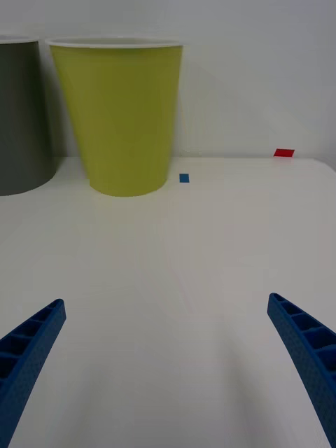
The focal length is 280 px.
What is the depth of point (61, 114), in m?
0.564
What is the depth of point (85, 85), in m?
0.366
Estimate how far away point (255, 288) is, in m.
0.327
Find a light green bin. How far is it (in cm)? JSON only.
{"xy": [122, 108], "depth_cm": 38.3}
